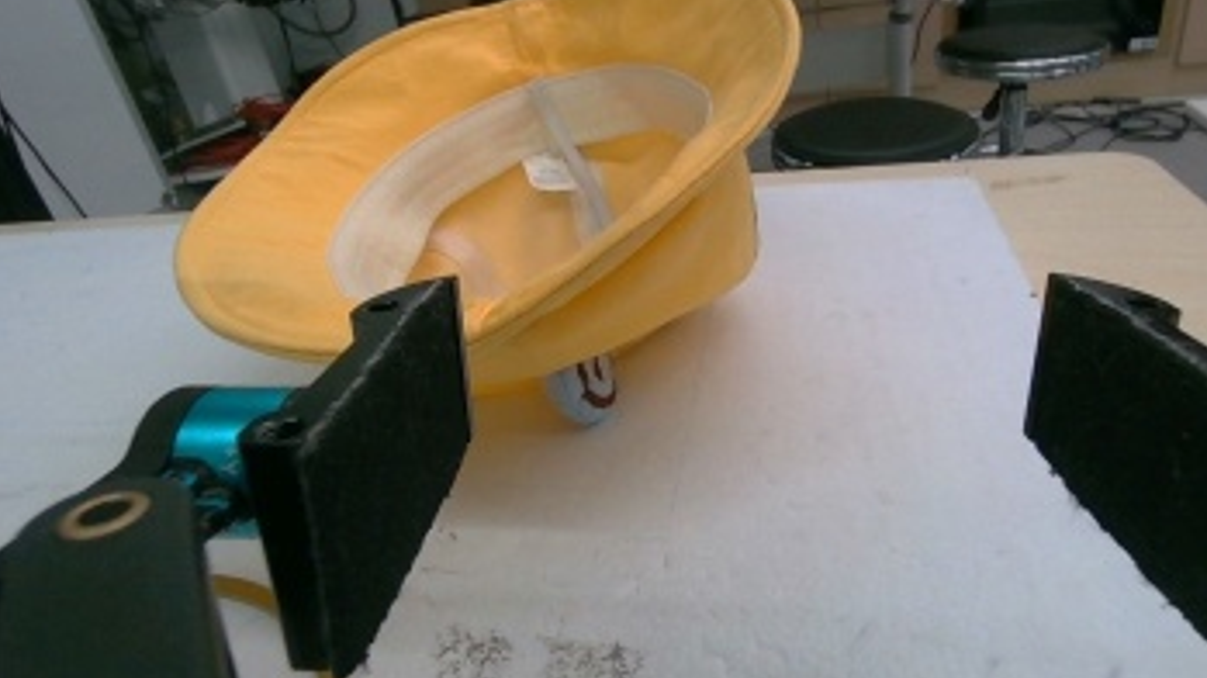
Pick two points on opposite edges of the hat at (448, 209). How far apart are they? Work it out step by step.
Actual size ~ 16.7 cm
Edges: (186, 295), (781, 101)
Size in the image = sqrt((781 - 186)**2 + (295 - 101)**2) = 626 px
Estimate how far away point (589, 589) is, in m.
0.193
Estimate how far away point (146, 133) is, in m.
2.272
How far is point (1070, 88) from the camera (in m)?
2.497
